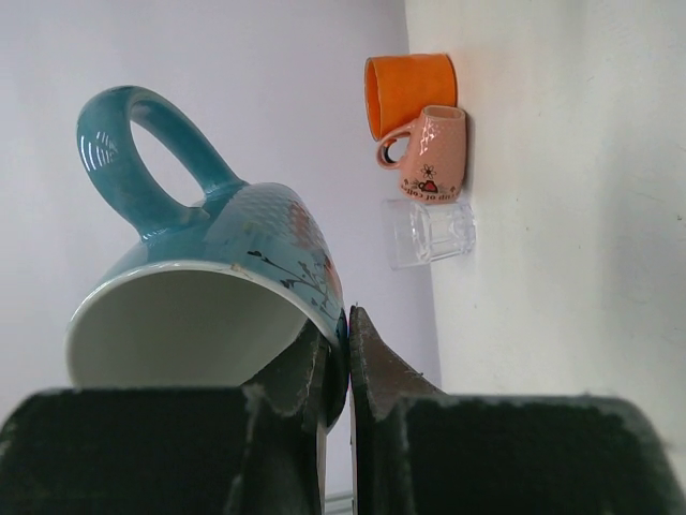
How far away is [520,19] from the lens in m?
0.304

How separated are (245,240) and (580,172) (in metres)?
0.239

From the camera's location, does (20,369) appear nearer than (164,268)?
No

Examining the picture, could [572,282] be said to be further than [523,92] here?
No

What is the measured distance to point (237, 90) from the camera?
2.007ft

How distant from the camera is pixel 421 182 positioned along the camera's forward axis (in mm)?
438

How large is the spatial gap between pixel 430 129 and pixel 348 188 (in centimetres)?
26.1

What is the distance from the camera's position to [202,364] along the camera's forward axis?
0.160 m

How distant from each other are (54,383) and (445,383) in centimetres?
64.5

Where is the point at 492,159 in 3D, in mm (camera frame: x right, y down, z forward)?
(138, -95, 388)

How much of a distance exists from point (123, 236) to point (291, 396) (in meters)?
0.658

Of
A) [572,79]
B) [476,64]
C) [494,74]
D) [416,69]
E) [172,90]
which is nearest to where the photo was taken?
[572,79]

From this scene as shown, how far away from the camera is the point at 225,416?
0.109 feet

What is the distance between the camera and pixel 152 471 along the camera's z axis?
0.031 meters

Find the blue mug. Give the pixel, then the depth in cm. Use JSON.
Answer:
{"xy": [214, 247], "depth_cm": 11.0}

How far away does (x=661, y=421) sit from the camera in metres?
0.231

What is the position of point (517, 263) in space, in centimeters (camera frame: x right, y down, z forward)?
(15.4, 0.1, 37.3)

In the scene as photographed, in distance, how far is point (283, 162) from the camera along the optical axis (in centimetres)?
64.0
